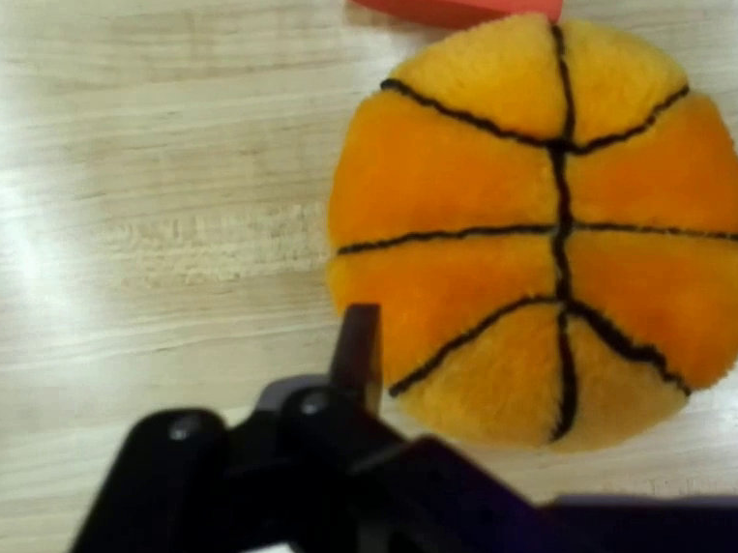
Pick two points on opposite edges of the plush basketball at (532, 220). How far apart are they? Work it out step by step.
Actual size: about 12.6 cm
Edge pixels: (442, 39), (639, 434)
Size in the image = sqrt((639 - 442)^2 + (434 - 39)^2) = 441 px
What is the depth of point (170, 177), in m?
0.282
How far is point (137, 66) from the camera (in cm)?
27.6
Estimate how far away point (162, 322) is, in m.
0.289
